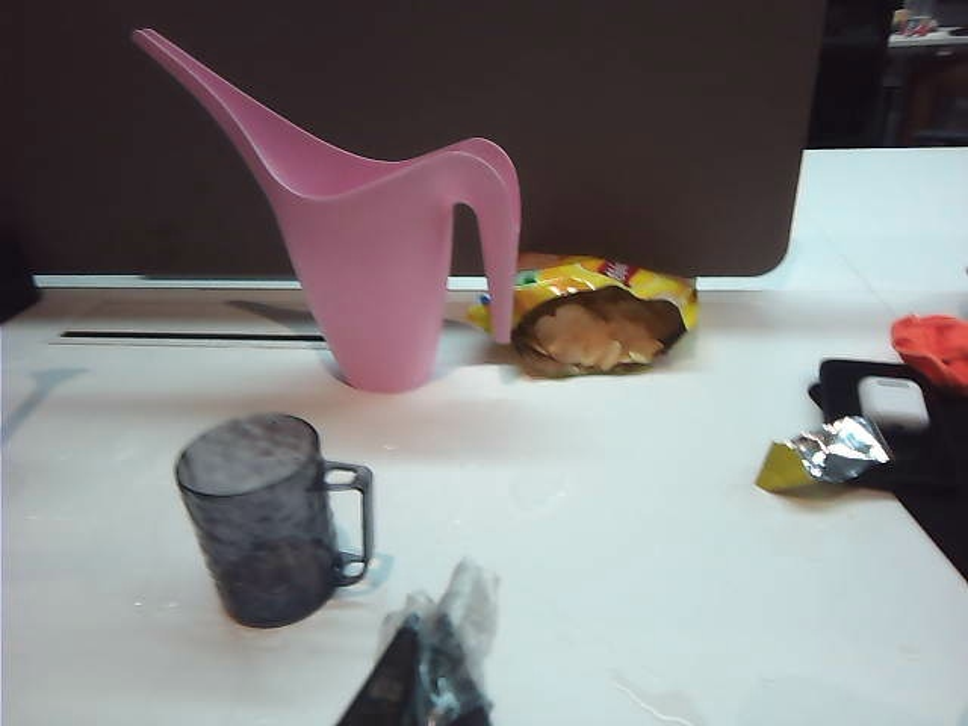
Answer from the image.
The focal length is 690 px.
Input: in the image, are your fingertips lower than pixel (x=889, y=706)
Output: No
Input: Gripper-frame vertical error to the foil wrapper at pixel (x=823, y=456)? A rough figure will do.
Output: 0.22 metres down
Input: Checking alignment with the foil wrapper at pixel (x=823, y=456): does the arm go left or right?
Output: Right
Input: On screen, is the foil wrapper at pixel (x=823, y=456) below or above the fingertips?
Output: Above
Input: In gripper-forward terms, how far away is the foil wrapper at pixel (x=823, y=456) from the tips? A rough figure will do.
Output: 0.31 metres
